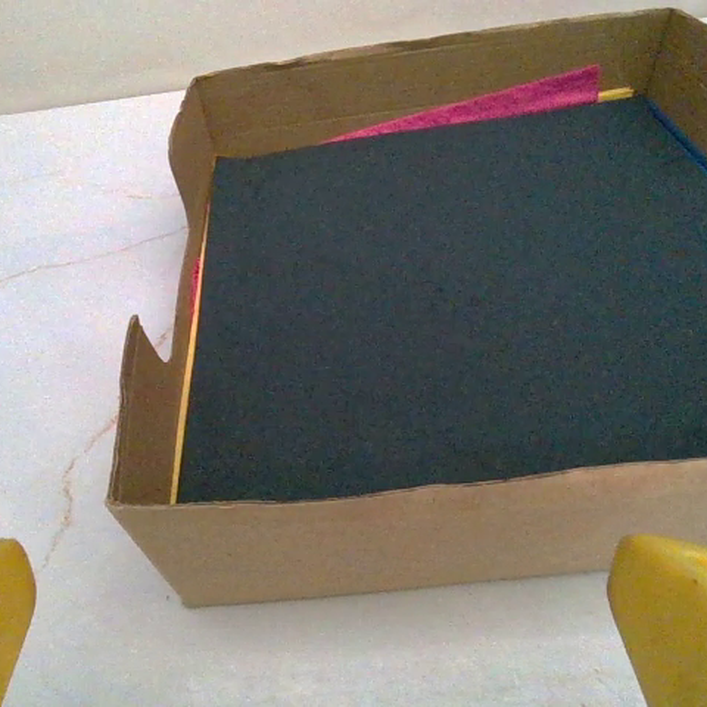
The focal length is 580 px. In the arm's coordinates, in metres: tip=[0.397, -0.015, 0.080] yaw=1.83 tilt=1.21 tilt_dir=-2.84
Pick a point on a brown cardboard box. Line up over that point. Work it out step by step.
Brown cardboard box: at (224, 553)
Where the gripper would land: (344, 680)
Gap right in the image ≈ -0.023 m
Gap up in the image ≈ 0.018 m
Image right, in the arm's axes = (cos(yaw), sin(yaw)) = (cos(1.83), sin(1.83)) = (-0.256, 0.967)
Image up, in the arm's axes = (-sin(yaw), cos(yaw)) = (-0.967, -0.256)
Move = gap right × image right + gap up × image up = -0.023 × (-0.256, 0.967) + 0.018 × (-0.967, -0.256) = (-0.012, -0.027) m
New position = tip + move = (0.397, -0.015) + (-0.012, -0.027) = (0.385, -0.042) m
Length of the move = √((-0.012)² + (-0.027)²) = 0.030 m
Already lined up (within 0.02 m)? 0.030 ≥ 0.02, so no
